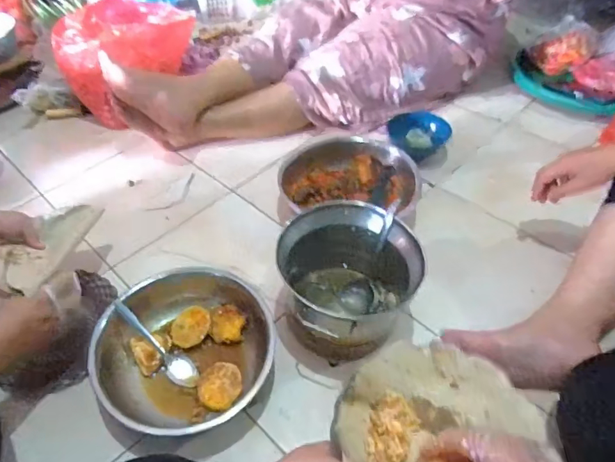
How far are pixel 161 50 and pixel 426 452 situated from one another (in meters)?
1.01

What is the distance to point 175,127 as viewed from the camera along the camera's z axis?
0.95 metres

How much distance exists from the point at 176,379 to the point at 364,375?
0.993 feet

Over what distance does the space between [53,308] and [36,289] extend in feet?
0.21

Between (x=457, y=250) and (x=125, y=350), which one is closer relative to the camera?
(x=125, y=350)

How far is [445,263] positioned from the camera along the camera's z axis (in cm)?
86.2

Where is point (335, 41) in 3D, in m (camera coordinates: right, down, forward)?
(0.056, -0.421, 1.045)

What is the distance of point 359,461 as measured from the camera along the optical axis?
45.0 centimetres

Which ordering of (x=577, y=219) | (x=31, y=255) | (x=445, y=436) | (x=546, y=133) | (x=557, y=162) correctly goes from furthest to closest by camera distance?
(x=546, y=133), (x=577, y=219), (x=557, y=162), (x=31, y=255), (x=445, y=436)

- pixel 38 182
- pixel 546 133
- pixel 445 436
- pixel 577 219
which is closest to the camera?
pixel 445 436

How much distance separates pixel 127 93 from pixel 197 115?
154 mm

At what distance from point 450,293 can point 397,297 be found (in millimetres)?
117

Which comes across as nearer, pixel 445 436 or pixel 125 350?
pixel 445 436

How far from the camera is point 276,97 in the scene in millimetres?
1041

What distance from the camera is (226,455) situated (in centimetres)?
60.1

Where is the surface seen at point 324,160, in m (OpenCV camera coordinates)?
(0.032, -0.153, 1.017)

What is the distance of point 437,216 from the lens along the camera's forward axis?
0.93 metres

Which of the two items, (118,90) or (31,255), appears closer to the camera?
(31,255)

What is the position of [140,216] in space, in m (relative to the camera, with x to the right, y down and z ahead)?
(-0.354, -0.031, 0.931)

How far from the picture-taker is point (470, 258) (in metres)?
0.86

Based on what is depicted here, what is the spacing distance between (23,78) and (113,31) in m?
0.42

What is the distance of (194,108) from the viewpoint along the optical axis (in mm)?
959

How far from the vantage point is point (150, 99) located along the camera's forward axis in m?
0.92
